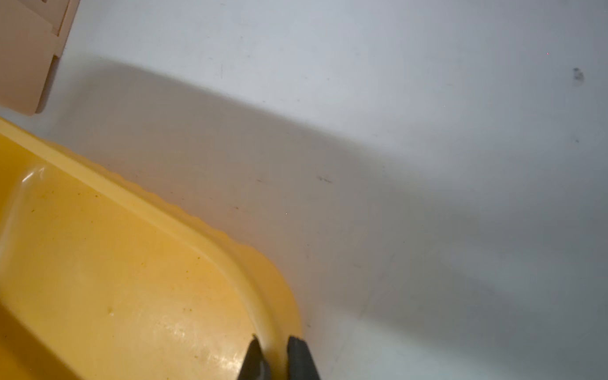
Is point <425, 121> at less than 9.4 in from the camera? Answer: yes
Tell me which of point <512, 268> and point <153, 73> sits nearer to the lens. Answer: point <512, 268>
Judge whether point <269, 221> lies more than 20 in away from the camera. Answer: no
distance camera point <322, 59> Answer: 7.0 in
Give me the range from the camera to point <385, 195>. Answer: 6.3 in
